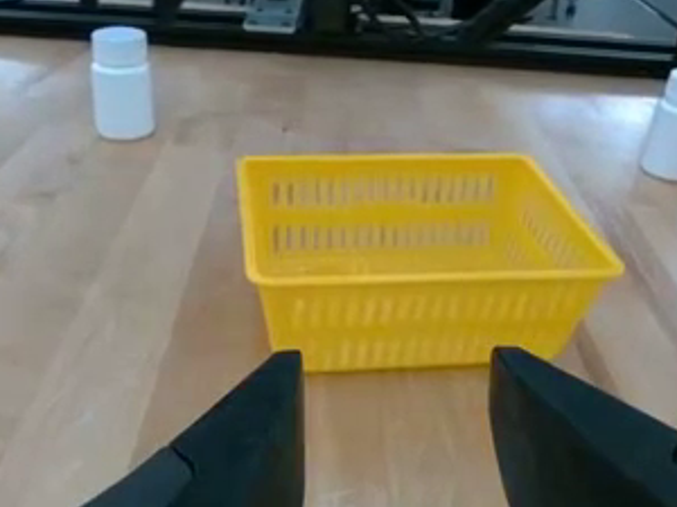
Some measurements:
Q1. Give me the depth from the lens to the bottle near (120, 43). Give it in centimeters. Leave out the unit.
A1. 48.5

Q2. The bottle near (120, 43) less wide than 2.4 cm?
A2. no

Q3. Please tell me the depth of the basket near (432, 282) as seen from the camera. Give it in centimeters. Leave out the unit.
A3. 28.9

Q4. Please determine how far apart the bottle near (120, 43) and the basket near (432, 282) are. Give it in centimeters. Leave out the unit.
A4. 30.4

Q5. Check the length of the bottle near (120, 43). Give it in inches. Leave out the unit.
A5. 3.0

